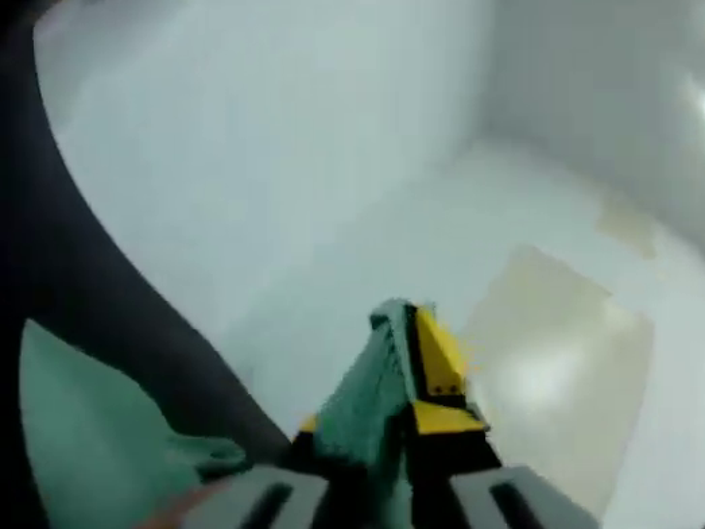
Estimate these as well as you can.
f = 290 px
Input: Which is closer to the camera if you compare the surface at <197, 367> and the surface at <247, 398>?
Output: The surface at <197, 367>
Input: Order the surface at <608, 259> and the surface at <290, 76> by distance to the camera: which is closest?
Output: The surface at <290, 76>
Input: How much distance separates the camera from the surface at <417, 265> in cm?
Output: Approx. 84.2 cm
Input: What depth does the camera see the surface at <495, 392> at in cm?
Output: Approx. 57.8 cm
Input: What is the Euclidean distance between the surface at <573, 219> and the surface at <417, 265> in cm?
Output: Approx. 71.5 cm
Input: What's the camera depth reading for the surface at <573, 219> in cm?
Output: Approx. 88.1 cm
